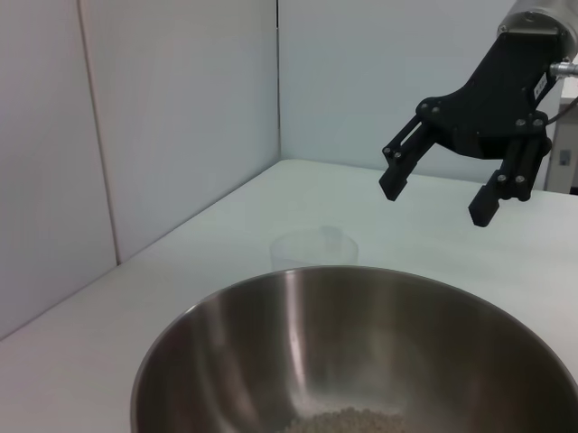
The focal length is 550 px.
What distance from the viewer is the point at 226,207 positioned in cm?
70.7

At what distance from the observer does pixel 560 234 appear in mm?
617

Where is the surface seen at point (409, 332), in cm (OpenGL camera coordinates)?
(8.5, -7.7, -37.2)

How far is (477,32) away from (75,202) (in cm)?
52.6

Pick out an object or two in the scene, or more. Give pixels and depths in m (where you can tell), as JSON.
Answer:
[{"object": "bowl", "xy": [361, 335], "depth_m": 0.382}, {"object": "grain cup", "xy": [313, 248], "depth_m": 0.596}, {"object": "rice", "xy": [348, 420]}]

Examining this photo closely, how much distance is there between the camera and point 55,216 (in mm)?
483

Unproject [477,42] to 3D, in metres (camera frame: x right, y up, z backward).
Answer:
(0.247, 0.225, -0.707)

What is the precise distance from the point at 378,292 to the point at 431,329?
41mm

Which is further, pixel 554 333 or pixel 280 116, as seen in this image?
pixel 280 116

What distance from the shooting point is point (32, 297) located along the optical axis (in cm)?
47.6

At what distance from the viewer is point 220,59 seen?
26.63 inches

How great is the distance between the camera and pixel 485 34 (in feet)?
2.292

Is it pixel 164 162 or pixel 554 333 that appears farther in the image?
pixel 164 162

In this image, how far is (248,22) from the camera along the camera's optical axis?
0.724 m

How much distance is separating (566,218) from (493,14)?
0.869 ft

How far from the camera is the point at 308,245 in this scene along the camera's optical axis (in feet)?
1.972

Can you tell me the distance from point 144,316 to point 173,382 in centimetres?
18.3

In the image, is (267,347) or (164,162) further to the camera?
(164,162)
